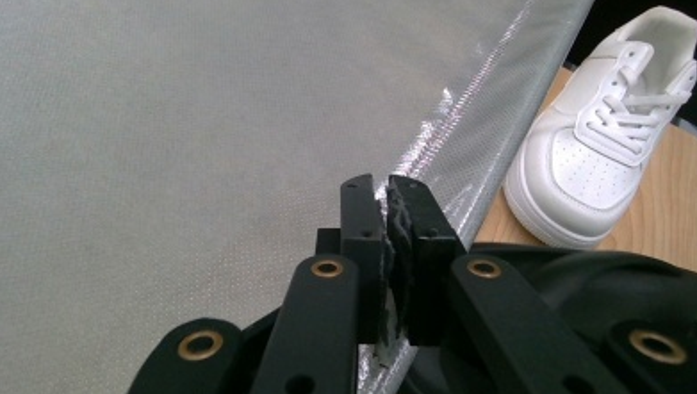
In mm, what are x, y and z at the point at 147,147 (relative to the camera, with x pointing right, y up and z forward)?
(-89, 22, 169)

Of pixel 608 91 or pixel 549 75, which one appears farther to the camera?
pixel 608 91

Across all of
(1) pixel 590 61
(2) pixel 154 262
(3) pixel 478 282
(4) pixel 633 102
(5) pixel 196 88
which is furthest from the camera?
(1) pixel 590 61

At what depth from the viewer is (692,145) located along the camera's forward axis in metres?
0.44

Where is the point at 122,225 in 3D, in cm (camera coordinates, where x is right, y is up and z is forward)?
(-9.0, -1.1, 15.2)

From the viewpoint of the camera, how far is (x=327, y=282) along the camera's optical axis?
72mm

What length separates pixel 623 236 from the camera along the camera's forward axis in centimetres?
36.3

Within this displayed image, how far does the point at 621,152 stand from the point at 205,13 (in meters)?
0.33

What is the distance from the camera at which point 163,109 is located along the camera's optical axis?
0.18 metres

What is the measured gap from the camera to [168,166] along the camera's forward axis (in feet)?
0.55

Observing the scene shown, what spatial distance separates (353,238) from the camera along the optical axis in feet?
0.27

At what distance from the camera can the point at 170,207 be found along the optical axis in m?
0.16

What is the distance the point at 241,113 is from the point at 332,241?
11.1 cm

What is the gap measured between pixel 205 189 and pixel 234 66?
0.220 ft

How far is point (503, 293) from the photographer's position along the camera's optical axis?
67 mm

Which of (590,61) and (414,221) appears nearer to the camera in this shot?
(414,221)

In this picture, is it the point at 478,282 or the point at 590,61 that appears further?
the point at 590,61

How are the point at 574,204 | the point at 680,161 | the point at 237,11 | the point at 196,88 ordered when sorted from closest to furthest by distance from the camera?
1. the point at 196,88
2. the point at 237,11
3. the point at 574,204
4. the point at 680,161

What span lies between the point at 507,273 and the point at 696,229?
0.43 metres

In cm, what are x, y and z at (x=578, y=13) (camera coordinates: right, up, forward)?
(10.6, 8.5, 18.0)

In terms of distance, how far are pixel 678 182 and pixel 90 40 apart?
0.53 m

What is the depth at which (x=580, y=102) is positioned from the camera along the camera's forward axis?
35.2cm

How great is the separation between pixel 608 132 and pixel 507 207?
101 mm
